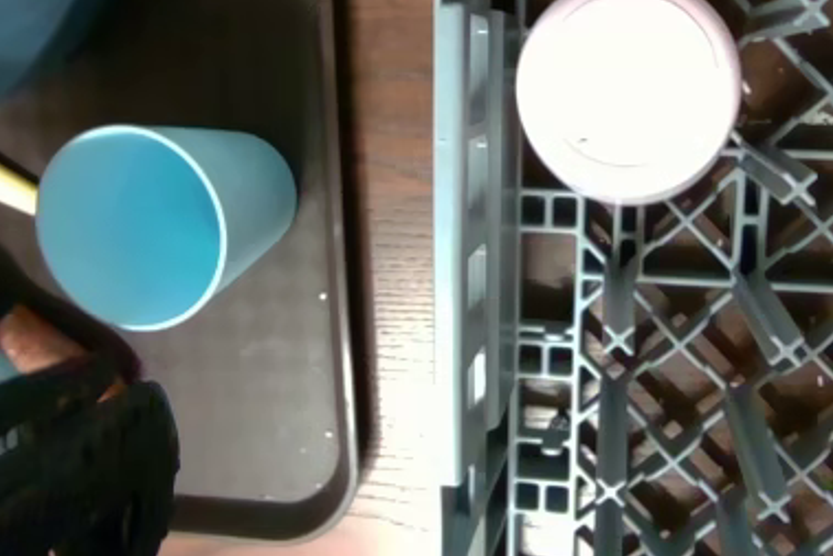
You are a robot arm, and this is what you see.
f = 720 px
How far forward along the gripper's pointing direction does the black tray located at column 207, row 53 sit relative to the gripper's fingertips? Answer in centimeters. 25.4 cm
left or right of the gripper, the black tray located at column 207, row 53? left
